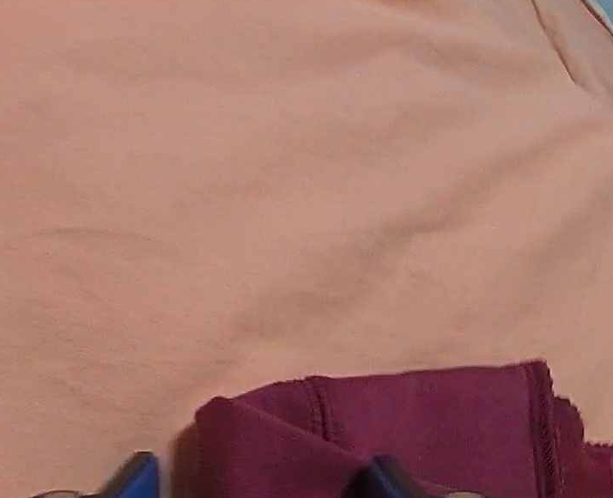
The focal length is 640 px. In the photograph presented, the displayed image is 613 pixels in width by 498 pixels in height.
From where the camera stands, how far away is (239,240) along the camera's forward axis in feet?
0.709

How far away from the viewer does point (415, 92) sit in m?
0.317

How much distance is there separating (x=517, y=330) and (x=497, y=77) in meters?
0.180

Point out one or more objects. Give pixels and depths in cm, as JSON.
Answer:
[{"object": "orange bed cover", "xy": [88, 150], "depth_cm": 20.0}, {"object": "dark red long-sleeved shirt", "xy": [431, 416], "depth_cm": 18.3}]

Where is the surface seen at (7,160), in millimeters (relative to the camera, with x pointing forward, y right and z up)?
(182, -92, 29)

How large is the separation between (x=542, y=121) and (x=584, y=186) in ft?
0.159

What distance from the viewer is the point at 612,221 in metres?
0.372

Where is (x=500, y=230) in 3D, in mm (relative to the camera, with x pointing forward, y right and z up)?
(299, 94, 10)

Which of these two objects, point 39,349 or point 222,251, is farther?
point 222,251

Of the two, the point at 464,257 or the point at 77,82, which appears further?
the point at 464,257

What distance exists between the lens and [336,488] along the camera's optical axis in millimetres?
146

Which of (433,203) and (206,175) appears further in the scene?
(433,203)

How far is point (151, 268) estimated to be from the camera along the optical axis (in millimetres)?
192

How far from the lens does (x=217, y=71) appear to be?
250 millimetres

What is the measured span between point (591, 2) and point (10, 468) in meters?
1.449

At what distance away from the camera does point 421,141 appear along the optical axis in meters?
0.299

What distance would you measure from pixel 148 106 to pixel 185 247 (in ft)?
0.191

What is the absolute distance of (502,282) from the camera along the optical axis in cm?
28.2
